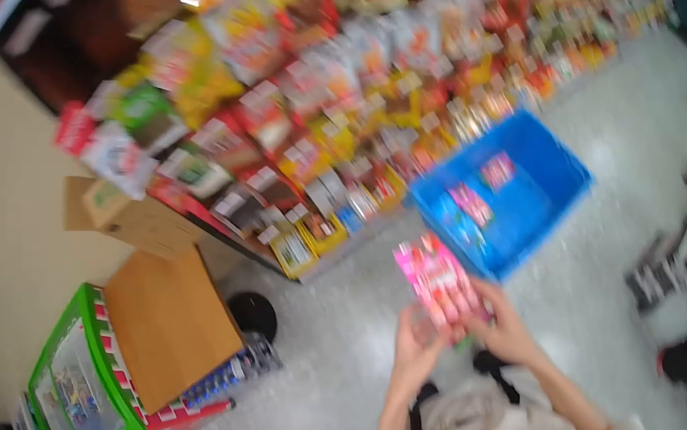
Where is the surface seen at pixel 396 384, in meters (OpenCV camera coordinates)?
(0.074, 0.254, 0.404)

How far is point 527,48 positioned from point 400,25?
0.88 meters

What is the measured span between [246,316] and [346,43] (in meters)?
1.35

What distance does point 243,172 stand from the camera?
0.91m

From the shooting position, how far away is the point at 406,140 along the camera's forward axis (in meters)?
1.23

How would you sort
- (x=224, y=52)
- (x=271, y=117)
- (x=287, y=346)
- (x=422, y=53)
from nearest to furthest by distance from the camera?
1. (x=224, y=52)
2. (x=271, y=117)
3. (x=422, y=53)
4. (x=287, y=346)

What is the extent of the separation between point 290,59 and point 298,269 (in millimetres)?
977

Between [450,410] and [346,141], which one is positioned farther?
[346,141]

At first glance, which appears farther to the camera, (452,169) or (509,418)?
(452,169)

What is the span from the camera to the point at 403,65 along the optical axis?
937mm

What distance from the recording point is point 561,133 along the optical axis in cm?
148.8

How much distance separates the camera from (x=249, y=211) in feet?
3.51

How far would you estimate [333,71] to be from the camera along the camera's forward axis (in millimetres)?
812

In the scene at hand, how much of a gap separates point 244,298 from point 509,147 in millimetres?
1468

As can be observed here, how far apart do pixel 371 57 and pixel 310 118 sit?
0.27 m

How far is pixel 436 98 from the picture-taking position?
1.20m

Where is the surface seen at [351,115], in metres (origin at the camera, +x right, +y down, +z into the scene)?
(0.022, -0.351, 1.038)

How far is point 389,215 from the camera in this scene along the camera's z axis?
1489 mm

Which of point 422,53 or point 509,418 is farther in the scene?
point 422,53

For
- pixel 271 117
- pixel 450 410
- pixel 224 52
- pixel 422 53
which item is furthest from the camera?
pixel 422 53

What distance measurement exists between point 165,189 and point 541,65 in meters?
1.85

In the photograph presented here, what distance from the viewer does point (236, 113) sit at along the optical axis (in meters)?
0.71

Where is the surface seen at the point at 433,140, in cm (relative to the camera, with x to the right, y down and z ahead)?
(43.8, -37.6, 145.0)
